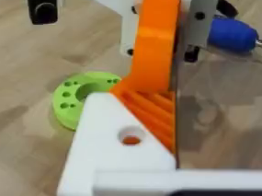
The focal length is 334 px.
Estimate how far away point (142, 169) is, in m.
0.115
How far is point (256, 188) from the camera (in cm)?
10.1
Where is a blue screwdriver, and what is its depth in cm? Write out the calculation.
Pixel: (230, 33)
Opposite edges: (235, 53), (245, 23)
Size in the image = sqrt((245 - 235)^2 + (53 - 23)^2) = 32 px
Physical size: about 4.8 cm
Distance from the camera = focal length * physical size / size in the image = 334 * 4.8 / 32 = 50.1 cm
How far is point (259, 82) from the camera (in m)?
0.456
